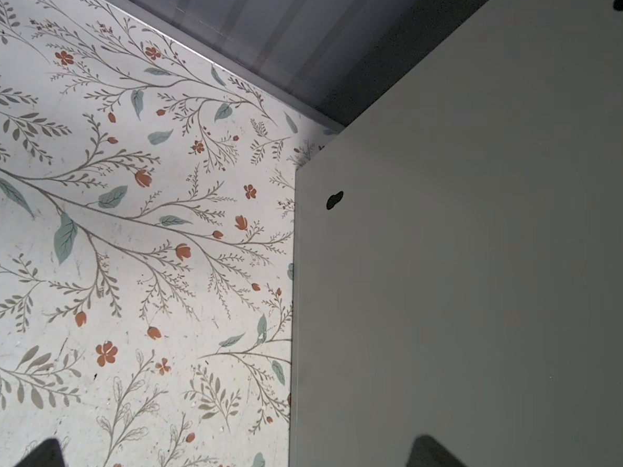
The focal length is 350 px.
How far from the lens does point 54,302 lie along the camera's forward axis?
0.224 m

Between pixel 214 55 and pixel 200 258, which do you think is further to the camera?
pixel 214 55

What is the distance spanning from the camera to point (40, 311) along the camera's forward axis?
21.7 cm

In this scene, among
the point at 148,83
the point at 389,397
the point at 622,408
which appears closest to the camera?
the point at 622,408

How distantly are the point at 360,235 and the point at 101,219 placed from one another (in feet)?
0.726

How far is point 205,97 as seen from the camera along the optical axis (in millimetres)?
390

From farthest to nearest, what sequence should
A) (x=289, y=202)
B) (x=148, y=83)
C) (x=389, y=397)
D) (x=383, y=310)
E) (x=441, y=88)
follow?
(x=289, y=202), (x=148, y=83), (x=441, y=88), (x=383, y=310), (x=389, y=397)

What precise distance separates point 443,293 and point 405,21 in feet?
1.101

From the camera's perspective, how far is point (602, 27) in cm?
22.4

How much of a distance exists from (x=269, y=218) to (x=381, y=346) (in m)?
0.179

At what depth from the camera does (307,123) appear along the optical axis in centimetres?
49.0

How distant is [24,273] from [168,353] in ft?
0.401

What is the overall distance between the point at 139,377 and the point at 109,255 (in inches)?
3.75

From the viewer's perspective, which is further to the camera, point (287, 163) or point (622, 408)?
point (287, 163)

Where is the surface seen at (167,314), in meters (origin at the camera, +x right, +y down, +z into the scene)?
(-0.121, 0.064, 0.277)

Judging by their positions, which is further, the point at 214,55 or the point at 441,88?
the point at 214,55

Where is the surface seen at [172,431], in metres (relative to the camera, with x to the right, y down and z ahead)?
(-0.107, 0.143, 0.248)

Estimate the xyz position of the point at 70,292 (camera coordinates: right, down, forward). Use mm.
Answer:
(-182, 41, 234)

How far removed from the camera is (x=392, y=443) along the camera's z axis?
24.0 cm

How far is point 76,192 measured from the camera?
262 millimetres

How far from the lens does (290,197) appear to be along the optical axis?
421mm

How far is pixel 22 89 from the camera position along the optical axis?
0.261 m

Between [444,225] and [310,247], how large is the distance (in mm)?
143
